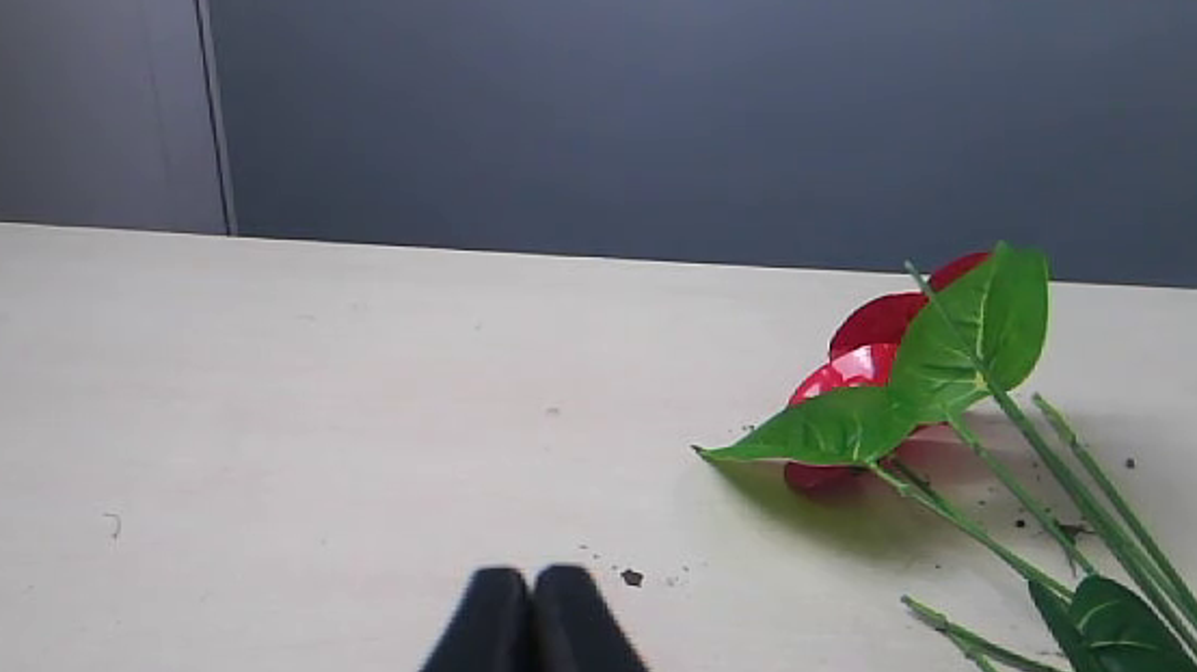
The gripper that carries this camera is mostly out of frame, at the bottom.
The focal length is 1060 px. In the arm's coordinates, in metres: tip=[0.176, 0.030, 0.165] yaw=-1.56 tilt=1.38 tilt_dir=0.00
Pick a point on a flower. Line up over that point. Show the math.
Flower: at (876, 357)
Where the gripper would land: below the picture
Error right in the picture ≈ 0.168 m
Error up in the picture ≈ 0.322 m
Picture right, in the arm's axes = (cos(yaw), sin(yaw)) = (cos(-1.56), sin(-1.56)) = (0.011, -1.000)
Picture up, in the arm's axes = (-sin(yaw), cos(yaw)) = (1.000, 0.011)
Move = error right * picture right + error up * picture up = 0.168 * (0.011, -1.000) + 0.322 * (1.000, 0.011) = (0.324, -0.164) m
New position = tip + move = (0.176, 0.030) + (0.324, -0.164) = (0.500, -0.134) m
Distance to move = sqrt(0.324^2 + (-0.164)^2) = 0.363 m
Lined up already (within 0.02 m)? 0.363 >= 0.02, so no
